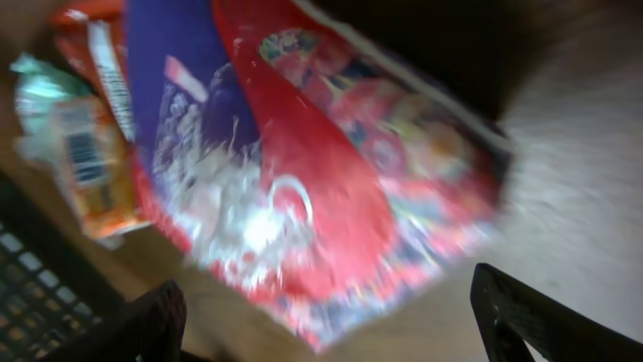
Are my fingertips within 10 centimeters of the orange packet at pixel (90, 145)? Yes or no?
no
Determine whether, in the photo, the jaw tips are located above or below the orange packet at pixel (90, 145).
below
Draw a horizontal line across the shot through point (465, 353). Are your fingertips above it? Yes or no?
yes
